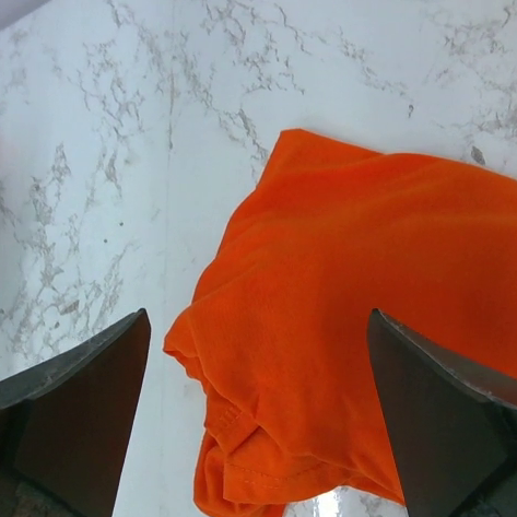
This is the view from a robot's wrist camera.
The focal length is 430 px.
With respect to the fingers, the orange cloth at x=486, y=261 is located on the right.
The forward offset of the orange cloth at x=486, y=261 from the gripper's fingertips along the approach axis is 0.05 m.
